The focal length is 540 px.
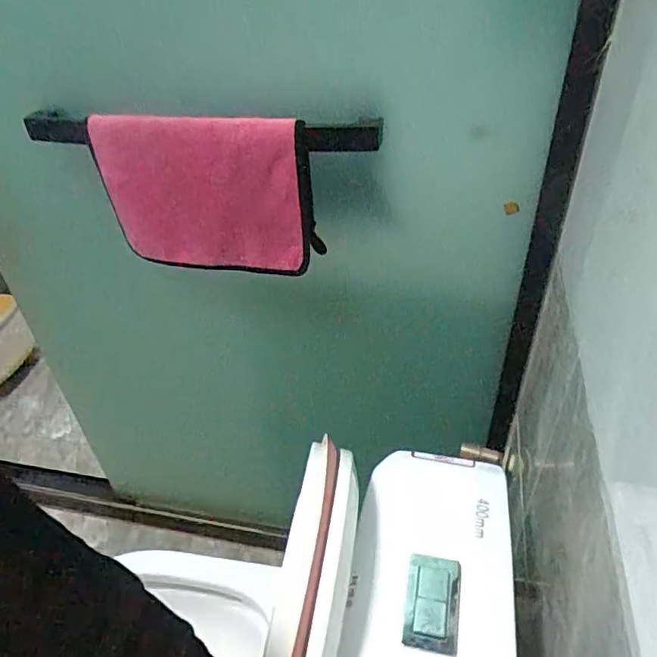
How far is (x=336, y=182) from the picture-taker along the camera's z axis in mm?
679

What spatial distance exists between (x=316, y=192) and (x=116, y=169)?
25.1 centimetres

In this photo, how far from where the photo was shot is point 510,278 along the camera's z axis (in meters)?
0.789

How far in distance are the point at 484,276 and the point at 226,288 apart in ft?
1.234

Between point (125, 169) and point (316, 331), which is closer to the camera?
point (125, 169)

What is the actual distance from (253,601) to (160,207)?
2.020ft

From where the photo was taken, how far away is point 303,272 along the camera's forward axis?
29.17 inches

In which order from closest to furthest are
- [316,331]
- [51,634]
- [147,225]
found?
[51,634]
[147,225]
[316,331]

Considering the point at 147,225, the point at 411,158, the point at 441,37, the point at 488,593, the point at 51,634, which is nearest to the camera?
the point at 51,634

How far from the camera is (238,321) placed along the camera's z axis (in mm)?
822

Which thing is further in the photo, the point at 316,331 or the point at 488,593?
the point at 316,331

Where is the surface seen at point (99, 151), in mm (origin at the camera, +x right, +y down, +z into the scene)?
(-281, -217, 666)

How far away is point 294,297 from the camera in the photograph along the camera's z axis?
0.796 m

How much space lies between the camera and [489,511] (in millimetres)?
540

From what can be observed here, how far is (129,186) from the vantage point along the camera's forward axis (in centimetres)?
69.7

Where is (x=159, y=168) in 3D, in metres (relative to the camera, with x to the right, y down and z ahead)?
(-0.214, -0.203, 0.686)

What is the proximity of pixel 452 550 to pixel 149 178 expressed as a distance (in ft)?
1.833

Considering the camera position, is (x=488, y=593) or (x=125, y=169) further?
(x=125, y=169)

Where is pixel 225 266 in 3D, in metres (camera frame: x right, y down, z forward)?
(-0.146, -0.087, 0.767)

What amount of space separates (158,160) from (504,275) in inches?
19.59

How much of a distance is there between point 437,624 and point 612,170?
19.46 inches

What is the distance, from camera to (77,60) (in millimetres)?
750

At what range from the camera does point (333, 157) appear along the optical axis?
0.649m
